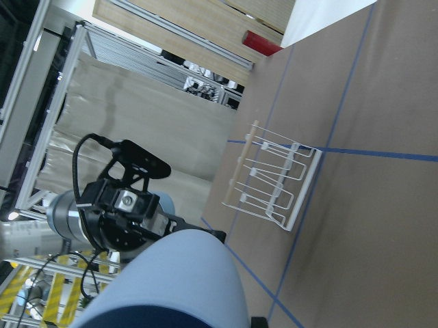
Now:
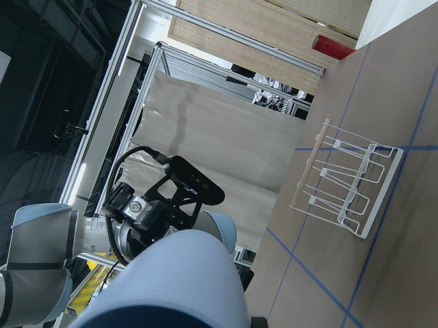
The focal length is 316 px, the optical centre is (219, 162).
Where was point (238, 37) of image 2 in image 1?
[169, 26]
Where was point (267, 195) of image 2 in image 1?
[200, 183]
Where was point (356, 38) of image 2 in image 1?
[282, 33]
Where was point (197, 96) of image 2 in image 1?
[126, 81]
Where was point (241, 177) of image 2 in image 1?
[174, 166]
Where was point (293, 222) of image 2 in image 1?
[226, 213]
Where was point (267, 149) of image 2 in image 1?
[200, 138]
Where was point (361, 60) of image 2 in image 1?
[286, 60]
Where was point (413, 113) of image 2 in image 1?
[330, 117]
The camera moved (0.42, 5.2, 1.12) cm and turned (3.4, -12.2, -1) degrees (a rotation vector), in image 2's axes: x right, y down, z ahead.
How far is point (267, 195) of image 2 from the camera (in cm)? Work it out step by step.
Match in image 1: (200, 183)
Lens distortion: small
With the camera's turn undone = (200, 183) rotated by (-3.4, 12.2, 1) degrees = (267, 203)
Parallax in y = 203 - 195 = 8 px, too small to triangulate
Depth ≈ 206.0 cm
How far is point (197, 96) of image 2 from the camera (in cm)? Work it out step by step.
Match in image 1: (126, 81)
Lens distortion: small
With the camera's turn undone = (126, 81) rotated by (-3.4, 12.2, 1) degrees = (198, 102)
Parallax in y = 102 - 96 = 6 px, too small to triangulate
Depth ≈ 208.6 cm
